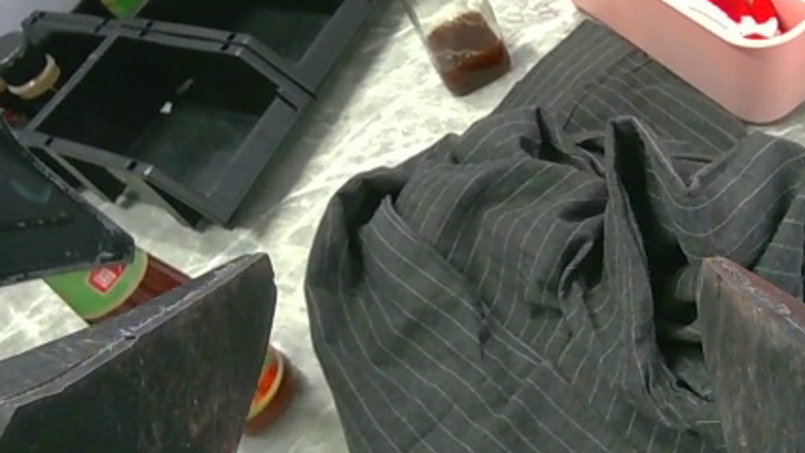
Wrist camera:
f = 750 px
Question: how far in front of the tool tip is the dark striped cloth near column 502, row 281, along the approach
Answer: Still 149 mm.

